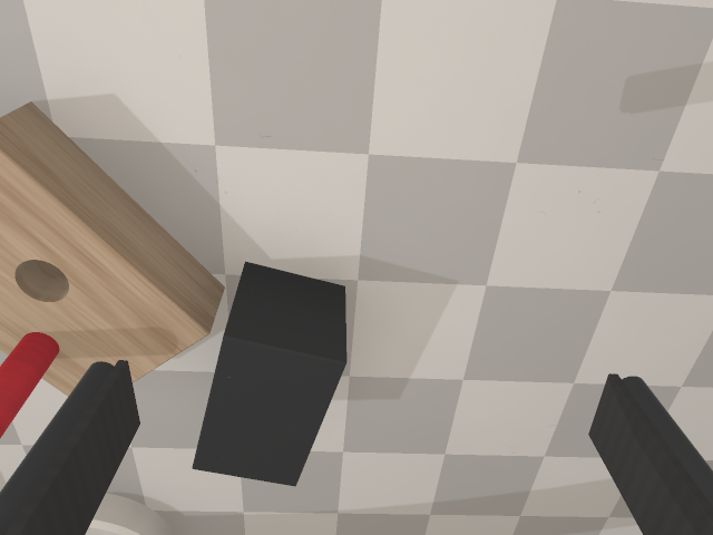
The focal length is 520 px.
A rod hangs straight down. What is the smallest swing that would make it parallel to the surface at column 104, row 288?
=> 90 deg
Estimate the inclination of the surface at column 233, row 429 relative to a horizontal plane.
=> 0 deg
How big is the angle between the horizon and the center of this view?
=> 58 deg
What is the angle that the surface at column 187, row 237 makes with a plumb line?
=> 90 deg
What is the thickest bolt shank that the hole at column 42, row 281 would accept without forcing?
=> 2 cm
